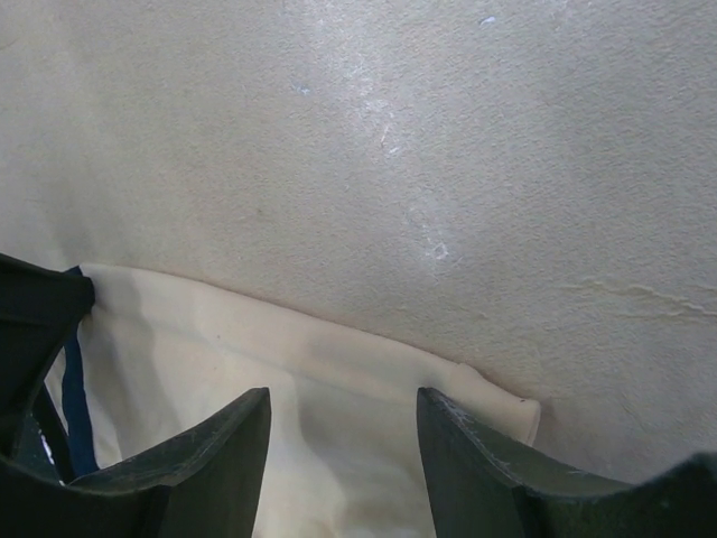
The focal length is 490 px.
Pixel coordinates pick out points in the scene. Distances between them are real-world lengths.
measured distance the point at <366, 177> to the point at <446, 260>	3.5 cm
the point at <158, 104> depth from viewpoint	18.4 cm
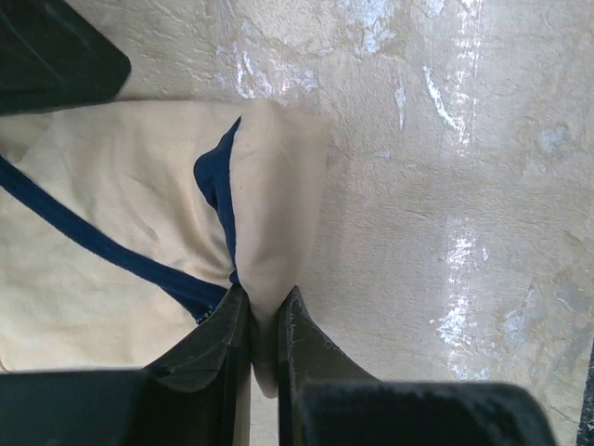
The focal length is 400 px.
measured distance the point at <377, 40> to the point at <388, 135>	3.2 cm
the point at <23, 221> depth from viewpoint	15.6 cm
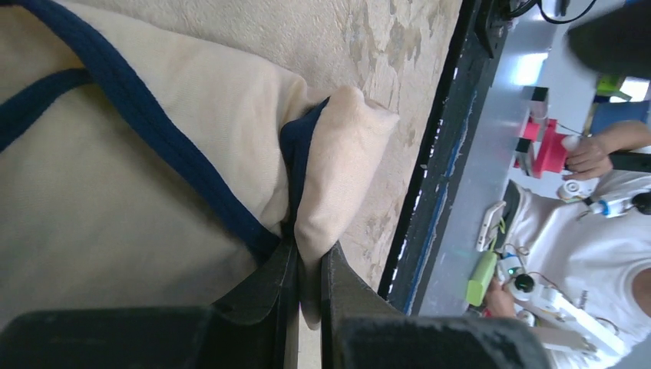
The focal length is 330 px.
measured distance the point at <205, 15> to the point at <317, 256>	8.3 cm
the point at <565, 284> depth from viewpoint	100.8 cm
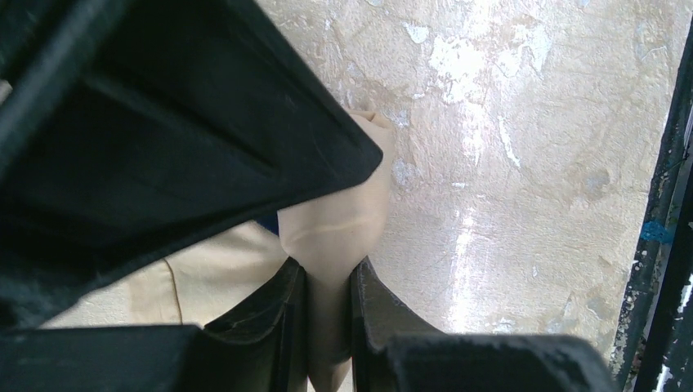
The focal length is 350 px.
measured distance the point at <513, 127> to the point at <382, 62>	5.9 cm
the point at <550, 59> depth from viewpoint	13.6 cm
